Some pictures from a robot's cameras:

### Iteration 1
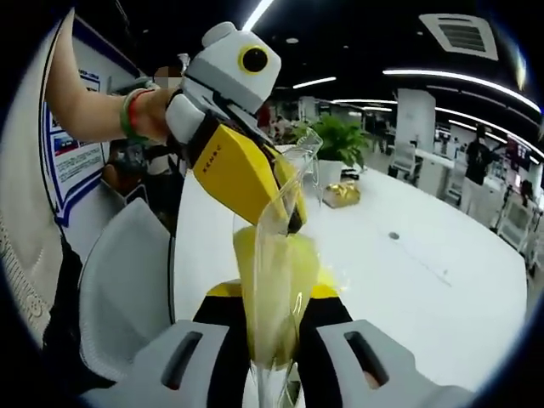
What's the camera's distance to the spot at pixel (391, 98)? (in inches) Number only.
146.8
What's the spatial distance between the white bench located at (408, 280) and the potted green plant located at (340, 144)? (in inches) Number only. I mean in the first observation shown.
22.7

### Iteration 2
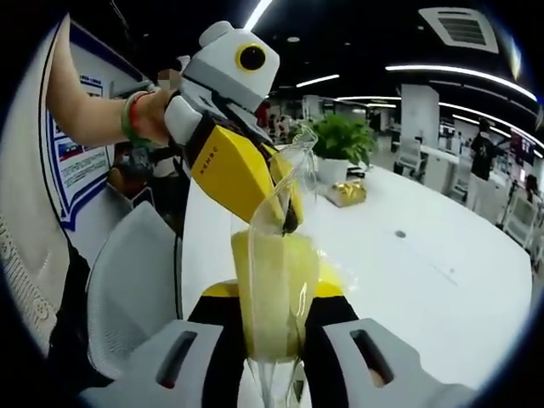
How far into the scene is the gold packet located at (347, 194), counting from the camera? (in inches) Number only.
23.5
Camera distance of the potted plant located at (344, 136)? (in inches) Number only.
26.4
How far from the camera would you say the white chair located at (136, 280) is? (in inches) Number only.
10.1
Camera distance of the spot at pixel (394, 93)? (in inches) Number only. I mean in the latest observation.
140.7
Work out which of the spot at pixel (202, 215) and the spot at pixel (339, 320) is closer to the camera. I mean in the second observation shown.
spot at pixel (339, 320)
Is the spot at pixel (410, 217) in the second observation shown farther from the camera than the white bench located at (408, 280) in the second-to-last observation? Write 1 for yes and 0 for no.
1
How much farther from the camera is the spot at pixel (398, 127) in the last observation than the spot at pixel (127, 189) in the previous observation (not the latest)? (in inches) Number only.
97.3
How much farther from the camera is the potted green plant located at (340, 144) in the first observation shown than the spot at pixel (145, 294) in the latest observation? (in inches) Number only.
17.2
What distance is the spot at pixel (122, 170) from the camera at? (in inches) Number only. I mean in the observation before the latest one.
53.9
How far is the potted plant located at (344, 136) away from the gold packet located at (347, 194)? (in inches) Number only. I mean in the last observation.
10.2
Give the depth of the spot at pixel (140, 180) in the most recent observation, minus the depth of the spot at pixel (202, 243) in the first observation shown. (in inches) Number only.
41.6
